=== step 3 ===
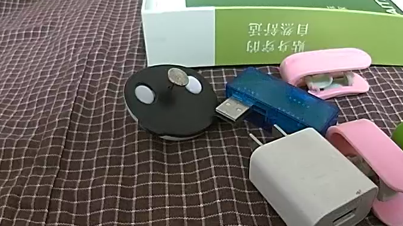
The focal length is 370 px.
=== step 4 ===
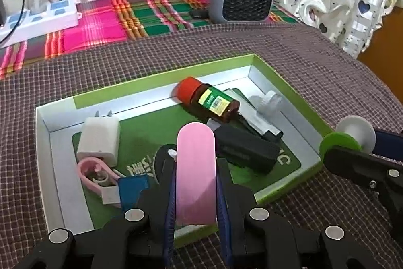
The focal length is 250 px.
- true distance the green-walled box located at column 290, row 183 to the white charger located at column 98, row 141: 6 inches
